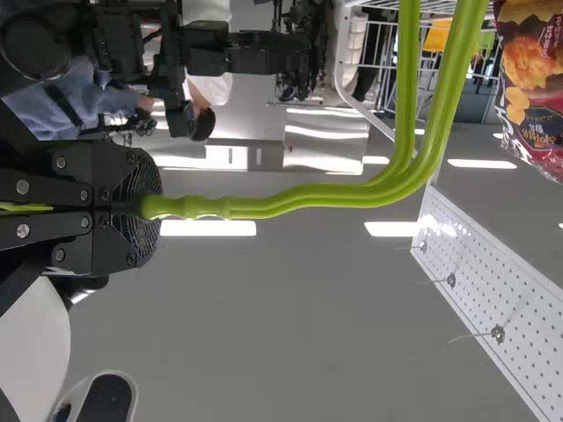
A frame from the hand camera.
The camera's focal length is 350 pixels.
> Distance of pixel x=112, y=210 from the lens?
14.8 cm.
> Any idea how far pixel x=147, y=207 is from pixel x=112, y=210?
1.7 cm.
> Is pixel x=97, y=160 farther from the camera than pixel x=188, y=213? Answer yes or no.
No.
> Looking at this photo, what's the depth of pixel x=104, y=264?
14.5 cm.
> How far off is pixel x=147, y=207 from whoever took this picture?
16.1 cm.
> Work out how far pixel x=13, y=147 is from the camera's viewpoint.
11.1 cm.
